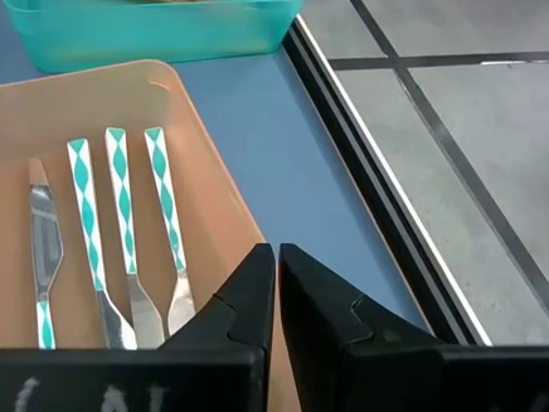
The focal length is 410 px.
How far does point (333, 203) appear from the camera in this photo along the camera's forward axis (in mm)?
345

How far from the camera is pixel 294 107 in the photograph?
0.392 metres

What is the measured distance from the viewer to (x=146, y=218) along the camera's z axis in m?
0.294

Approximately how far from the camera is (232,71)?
39.8 cm

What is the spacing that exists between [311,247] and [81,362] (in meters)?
0.289

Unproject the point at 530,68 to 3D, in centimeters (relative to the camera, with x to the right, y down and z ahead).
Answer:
(124.6, -67.1, 206.7)

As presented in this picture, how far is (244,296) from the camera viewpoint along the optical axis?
0.075 meters

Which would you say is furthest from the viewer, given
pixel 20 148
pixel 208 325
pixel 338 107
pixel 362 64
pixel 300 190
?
pixel 362 64

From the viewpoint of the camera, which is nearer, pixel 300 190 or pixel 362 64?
pixel 300 190

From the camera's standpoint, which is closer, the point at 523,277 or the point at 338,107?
the point at 338,107

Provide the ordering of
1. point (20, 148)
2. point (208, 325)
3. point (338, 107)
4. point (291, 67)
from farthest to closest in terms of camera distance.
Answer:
point (291, 67) > point (338, 107) > point (20, 148) > point (208, 325)

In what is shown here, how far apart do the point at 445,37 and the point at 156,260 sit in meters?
2.169

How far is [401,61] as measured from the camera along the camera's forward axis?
186.0 cm

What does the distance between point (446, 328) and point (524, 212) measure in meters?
1.495

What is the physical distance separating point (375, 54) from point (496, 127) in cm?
59.4

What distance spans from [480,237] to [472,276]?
0.536 feet

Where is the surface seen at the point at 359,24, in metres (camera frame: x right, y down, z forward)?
(0.395, -0.852, 1.934)

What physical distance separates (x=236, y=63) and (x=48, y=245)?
24.8cm

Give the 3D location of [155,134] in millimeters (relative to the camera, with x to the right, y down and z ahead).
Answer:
(-96, -58, 322)

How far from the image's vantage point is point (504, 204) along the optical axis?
5.110ft

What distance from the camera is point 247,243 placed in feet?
0.810

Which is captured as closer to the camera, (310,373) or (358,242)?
(310,373)

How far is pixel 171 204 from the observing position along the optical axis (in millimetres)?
301
